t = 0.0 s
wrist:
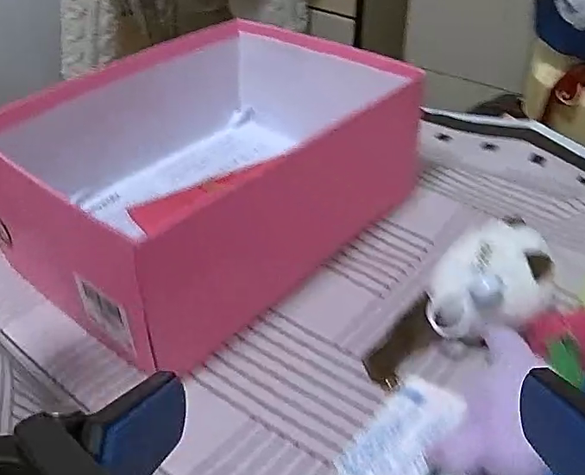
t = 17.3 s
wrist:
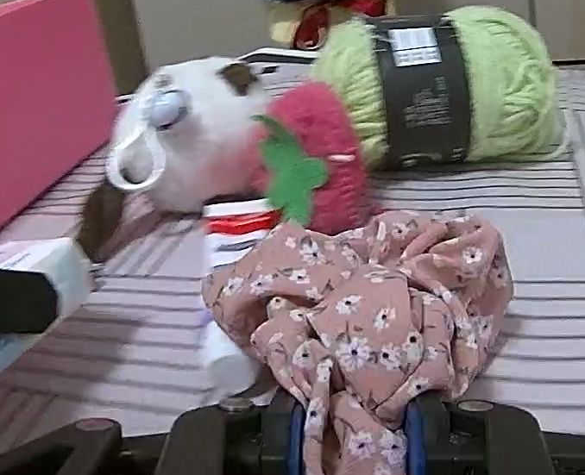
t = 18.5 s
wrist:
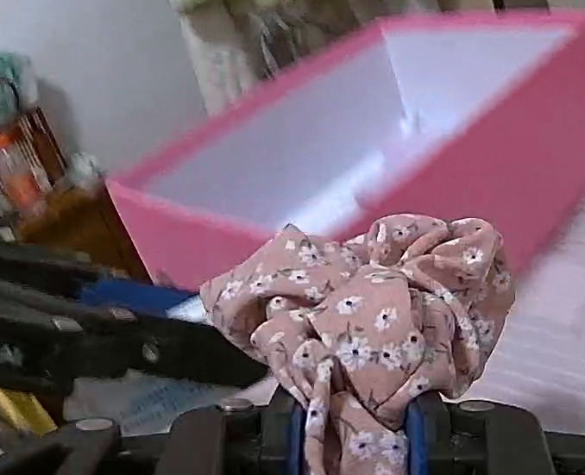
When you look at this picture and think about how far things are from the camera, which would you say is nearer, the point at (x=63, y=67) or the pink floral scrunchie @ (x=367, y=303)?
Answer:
the pink floral scrunchie @ (x=367, y=303)
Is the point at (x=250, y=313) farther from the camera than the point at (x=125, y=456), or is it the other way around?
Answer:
the point at (x=250, y=313)
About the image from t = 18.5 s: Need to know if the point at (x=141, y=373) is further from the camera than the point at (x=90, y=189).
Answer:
no
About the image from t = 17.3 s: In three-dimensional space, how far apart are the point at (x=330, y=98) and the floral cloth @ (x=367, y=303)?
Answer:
about 15.1 cm
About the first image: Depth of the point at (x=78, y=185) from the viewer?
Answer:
about 50.8 cm
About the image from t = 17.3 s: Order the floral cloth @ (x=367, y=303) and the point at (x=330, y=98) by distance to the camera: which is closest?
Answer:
the floral cloth @ (x=367, y=303)
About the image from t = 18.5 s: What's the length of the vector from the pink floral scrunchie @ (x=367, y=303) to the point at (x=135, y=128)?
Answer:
about 162.9 cm
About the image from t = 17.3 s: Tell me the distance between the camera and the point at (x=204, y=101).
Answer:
about 28.5 cm
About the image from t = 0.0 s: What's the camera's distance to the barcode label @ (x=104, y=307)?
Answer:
about 35.9 cm
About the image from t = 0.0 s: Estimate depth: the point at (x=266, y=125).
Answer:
about 61.7 cm
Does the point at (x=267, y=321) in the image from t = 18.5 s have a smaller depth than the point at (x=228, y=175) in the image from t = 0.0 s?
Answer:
yes
